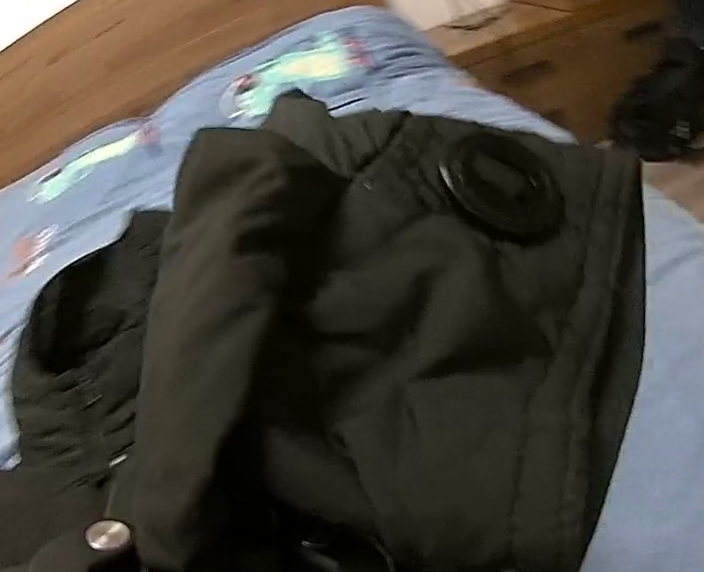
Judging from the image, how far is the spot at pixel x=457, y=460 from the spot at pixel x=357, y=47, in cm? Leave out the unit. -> 128.9
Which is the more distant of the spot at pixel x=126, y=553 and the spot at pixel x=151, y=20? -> spot at pixel x=151, y=20
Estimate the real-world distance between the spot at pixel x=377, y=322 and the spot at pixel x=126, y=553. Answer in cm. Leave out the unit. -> 4.8
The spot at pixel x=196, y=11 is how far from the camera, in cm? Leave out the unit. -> 145.6
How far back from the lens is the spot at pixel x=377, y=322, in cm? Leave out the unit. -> 7.3
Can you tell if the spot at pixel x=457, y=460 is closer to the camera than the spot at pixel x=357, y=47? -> yep
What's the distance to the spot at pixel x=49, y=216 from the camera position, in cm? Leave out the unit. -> 112.6
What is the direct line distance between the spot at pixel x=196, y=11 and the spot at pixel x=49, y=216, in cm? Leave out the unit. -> 79.9
